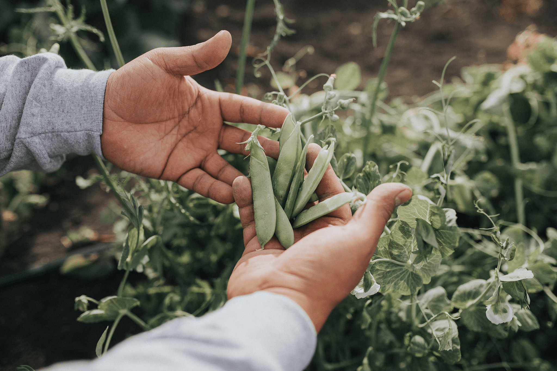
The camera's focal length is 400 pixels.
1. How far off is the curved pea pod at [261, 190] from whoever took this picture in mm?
Approx. 250 mm.
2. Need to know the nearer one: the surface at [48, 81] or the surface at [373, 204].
The surface at [373, 204].
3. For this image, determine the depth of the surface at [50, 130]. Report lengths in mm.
Approx. 279 mm.
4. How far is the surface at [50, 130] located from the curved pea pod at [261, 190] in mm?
Approx. 156 mm.
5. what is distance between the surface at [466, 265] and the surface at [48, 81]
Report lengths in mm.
Approx. 360 mm.
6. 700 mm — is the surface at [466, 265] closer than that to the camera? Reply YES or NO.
YES.
